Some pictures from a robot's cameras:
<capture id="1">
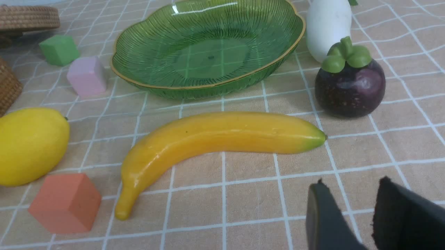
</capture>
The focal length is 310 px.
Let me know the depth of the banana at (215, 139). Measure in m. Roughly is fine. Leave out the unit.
0.29

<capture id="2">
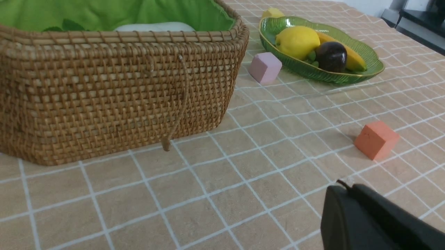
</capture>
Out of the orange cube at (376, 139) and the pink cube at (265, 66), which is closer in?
orange cube

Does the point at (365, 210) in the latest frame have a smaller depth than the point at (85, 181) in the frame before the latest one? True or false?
true

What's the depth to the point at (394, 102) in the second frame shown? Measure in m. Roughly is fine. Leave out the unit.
0.56

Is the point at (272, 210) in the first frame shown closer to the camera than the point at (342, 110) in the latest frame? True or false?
true

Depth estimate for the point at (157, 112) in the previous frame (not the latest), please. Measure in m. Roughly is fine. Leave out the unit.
0.36

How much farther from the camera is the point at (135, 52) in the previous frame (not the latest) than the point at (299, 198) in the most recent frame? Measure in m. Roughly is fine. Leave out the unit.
0.10

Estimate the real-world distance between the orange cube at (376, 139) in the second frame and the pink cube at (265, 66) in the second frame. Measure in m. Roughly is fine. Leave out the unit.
0.19

